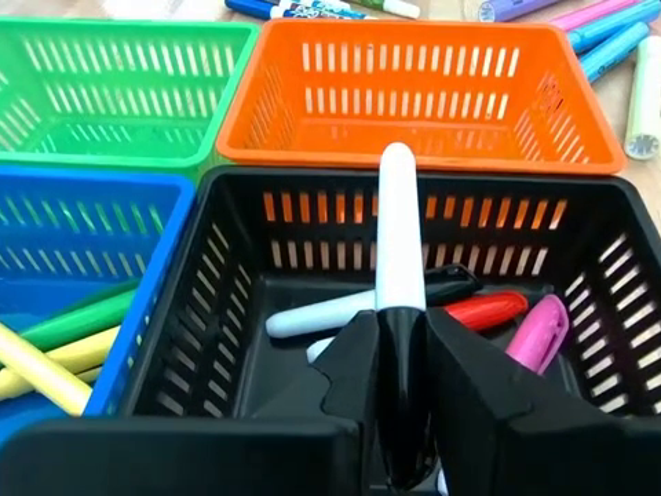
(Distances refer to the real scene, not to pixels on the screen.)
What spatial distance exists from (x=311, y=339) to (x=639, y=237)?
4.78 inches

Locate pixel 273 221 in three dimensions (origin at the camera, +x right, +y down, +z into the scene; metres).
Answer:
(-0.022, -0.010, 0.176)

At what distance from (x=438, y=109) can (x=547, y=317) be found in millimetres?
138

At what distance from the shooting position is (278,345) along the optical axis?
0.587 ft

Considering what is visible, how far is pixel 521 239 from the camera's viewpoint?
171 millimetres

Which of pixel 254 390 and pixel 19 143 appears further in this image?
pixel 19 143

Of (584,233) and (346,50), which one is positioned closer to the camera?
(584,233)

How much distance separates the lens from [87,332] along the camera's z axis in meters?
0.174

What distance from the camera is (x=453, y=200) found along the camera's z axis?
0.536 feet

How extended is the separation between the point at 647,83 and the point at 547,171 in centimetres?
16.6

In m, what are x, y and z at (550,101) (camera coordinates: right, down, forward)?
(0.105, -0.070, 0.210)

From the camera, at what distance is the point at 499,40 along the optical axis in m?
0.226

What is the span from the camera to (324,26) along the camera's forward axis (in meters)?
0.232

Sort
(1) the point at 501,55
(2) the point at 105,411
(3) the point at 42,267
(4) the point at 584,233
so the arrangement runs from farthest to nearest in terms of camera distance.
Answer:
(1) the point at 501,55 > (3) the point at 42,267 > (4) the point at 584,233 > (2) the point at 105,411

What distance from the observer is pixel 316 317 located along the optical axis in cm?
17.4

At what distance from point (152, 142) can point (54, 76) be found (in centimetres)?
6.4

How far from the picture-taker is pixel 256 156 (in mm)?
168

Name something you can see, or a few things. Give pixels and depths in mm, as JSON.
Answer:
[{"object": "white marker", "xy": [395, 229], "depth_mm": 120}]
